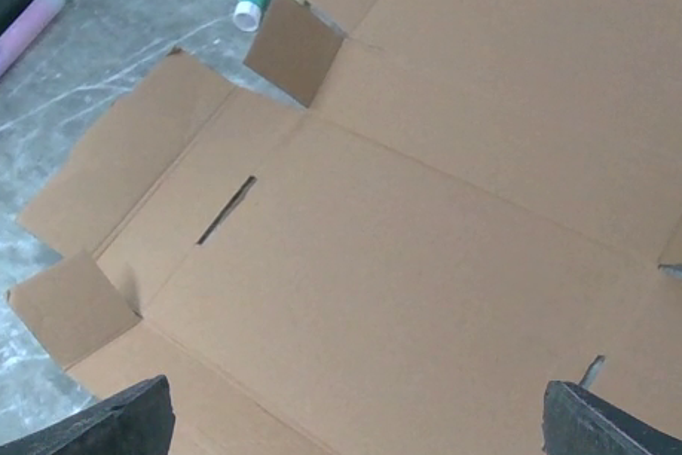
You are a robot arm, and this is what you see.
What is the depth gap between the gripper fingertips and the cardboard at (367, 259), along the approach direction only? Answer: Close to 19.9 cm.
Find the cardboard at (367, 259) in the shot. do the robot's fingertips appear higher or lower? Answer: The robot's fingertips are lower in the shot.
